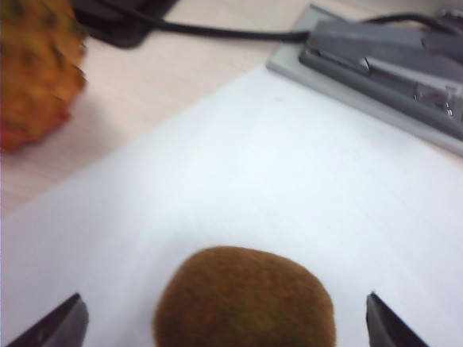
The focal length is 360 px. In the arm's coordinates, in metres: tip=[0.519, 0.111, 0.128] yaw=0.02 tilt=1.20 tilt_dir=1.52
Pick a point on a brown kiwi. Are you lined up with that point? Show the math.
Brown kiwi: pixel (245, 302)
Spot straight below the gripper: (216, 324)
Offset right in the image ≈ 0.009 m
Offset up in the image ≈ 0.007 m
Image right, in the arm's axes = (cos(yaw), sin(yaw)) = (cos(0.02), sin(0.02)) = (1.000, 0.020)
Image up, in the arm's axes = (-sin(yaw), cos(yaw)) = (-0.020, 1.000)
Move = offset right * image right + offset up * image up = 0.009 * (1.000, 0.020) + 0.007 * (-0.020, 1.000) = (0.009, 0.007) m
Goal = tip + move = (0.519, 0.111) + (0.009, 0.007) = (0.528, 0.118) m
Length of the move = sqrt(0.009^2 + 0.007^2) = 0.011 m
Lined up (within 0.02 m)? 0.011 < 0.02, so yes
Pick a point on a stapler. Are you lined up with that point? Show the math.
Stapler: pixel (397, 72)
Spot straight below the gripper: (216, 324)
Offset right in the image ≈ 0.112 m
Offset up in the image ≈ 0.173 m
Image right, in the arm's axes = (cos(yaw), sin(yaw)) = (cos(0.02), sin(0.02)) = (1.000, 0.020)
Image up, in the arm's axes = (-sin(yaw), cos(yaw)) = (-0.020, 1.000)
Move = offset right * image right + offset up * image up = 0.112 * (1.000, 0.020) + 0.173 * (-0.020, 1.000) = (0.109, 0.175) m
Goal = tip + move = (0.519, 0.111) + (0.109, 0.175) = (0.628, 0.286) m
Length of the move = sqrt(0.109^2 + 0.175^2) = 0.206 m
Lined up (within 0.02 m)? 0.206 >= 0.02, so no
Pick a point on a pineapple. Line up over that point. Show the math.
Pineapple: pixel (32, 72)
Spot straight below the gripper: (216, 324)
Offset right in the image ≈ -0.090 m
Offset up in the image ≈ 0.095 m
Image right, in the arm's axes = (cos(yaw), sin(yaw)) = (cos(0.02), sin(0.02)) = (1.000, 0.020)
Image up, in the arm's axes = (-sin(yaw), cos(yaw)) = (-0.020, 1.000)
Move = offset right * image right + offset up * image up = -0.090 * (1.000, 0.020) + 0.095 * (-0.020, 1.000) = (-0.092, 0.093) m
Goal = tip + move = (0.519, 0.111) + (-0.092, 0.093) = (0.427, 0.204) m
Length of the move = sqrt((-0.092)^2 + 0.093^2) = 0.131 m
Lined up to begin with (within 0.02 m)? 0.131 >= 0.02, so no
